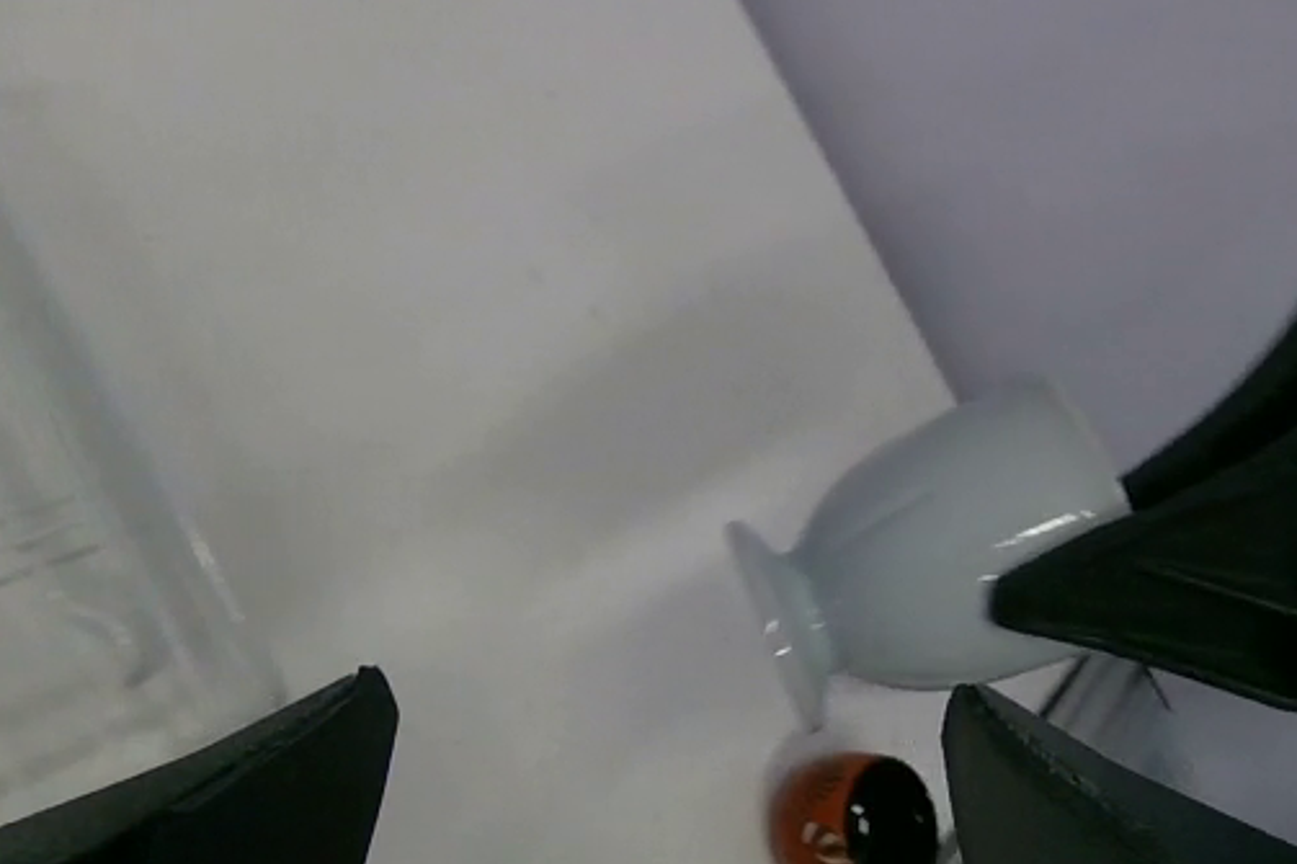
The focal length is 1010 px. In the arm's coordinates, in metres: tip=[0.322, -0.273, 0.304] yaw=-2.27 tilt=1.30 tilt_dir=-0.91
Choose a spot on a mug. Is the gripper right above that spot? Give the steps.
Mug: at (854, 821)
Going straight down, the gripper lands at: (211, 842)
Gap right in the picture ≈ 0.283 m
Gap up in the picture ≈ 0.027 m
Picture right, in the arm's axes = (cos(yaw), sin(yaw)) = (cos(-2.27), sin(-2.27)) = (-0.644, -0.765)
Picture up, in the arm's axes = (-sin(yaw), cos(yaw)) = (0.765, -0.644)
Move = gap right * picture right + gap up * picture up = 0.283 * (-0.644, -0.765) + 0.027 * (0.765, -0.644) = (-0.162, -0.234) m
Goal = tip + move = (0.322, -0.273) + (-0.162, -0.234) = (0.160, -0.507) m
Distance to move = sqrt((-0.162)^2 + (-0.234)^2) = 0.285 m
Lined up (within 0.02 m)? 0.285 >= 0.02, so no
